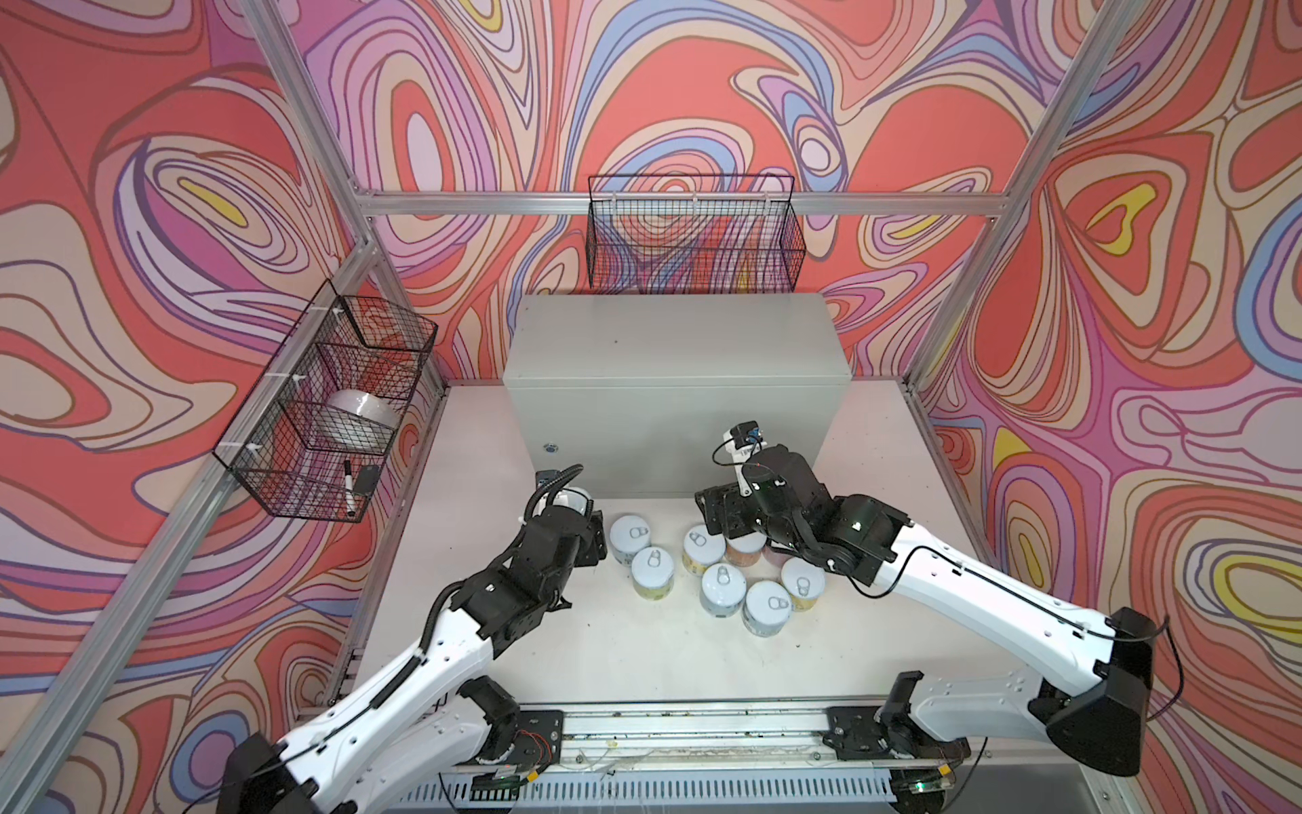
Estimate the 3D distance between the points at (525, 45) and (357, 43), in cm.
24.8
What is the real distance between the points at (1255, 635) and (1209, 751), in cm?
17.1
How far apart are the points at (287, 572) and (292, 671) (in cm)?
15.3
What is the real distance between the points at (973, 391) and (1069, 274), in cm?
30.8
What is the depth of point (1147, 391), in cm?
67.9
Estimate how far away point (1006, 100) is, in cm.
82.4
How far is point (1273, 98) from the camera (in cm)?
53.9
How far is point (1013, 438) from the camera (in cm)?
93.3
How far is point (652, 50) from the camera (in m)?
0.77
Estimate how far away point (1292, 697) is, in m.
0.53
